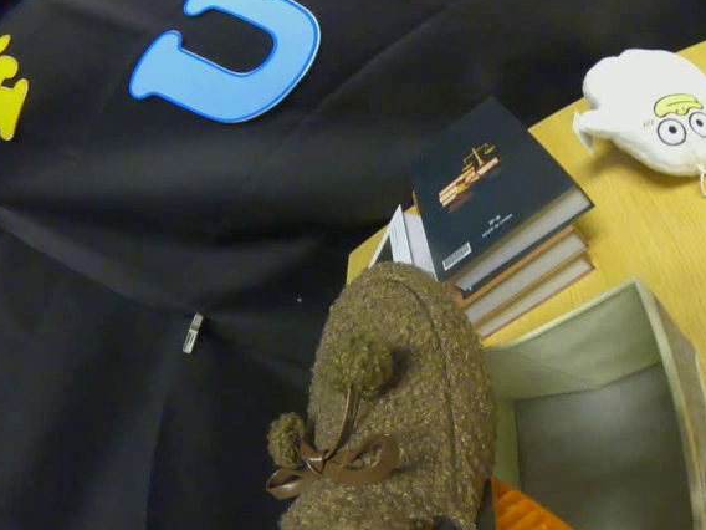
Which is the far one, the surface at (587, 52) or the surface at (241, 419)?
the surface at (241, 419)
How much distance lies between the surface at (656, 116) and the surface at (587, 52), point to point? Roughly is fine.
35 cm
Find the distance between the surface at (556, 376) and the camera. Roughly is fine.
28 cm
Estimate how far from the lens the surface at (656, 116) is. Roughly is fine.
29 cm
Along the viewing direction, how far away is the surface at (634, 436)? Roughly is fine.
25 cm
What is the distance between the camera and the surface at (192, 161)? Roughly is fine.
77 cm
